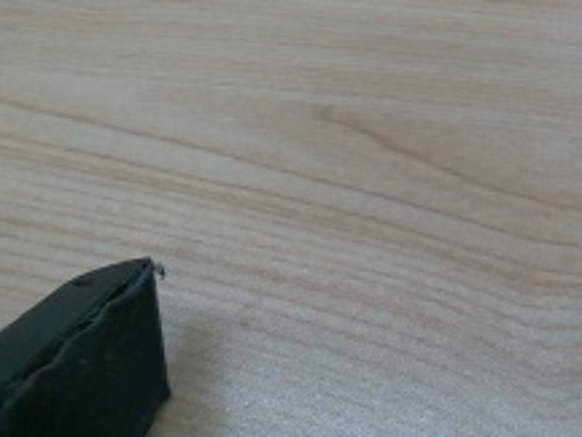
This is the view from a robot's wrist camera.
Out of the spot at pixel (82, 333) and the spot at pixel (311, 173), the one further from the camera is the spot at pixel (311, 173).
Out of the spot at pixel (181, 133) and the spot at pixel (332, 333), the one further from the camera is the spot at pixel (181, 133).
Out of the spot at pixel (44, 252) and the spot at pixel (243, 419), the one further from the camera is the spot at pixel (44, 252).
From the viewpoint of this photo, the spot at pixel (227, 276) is 4.3 inches away.
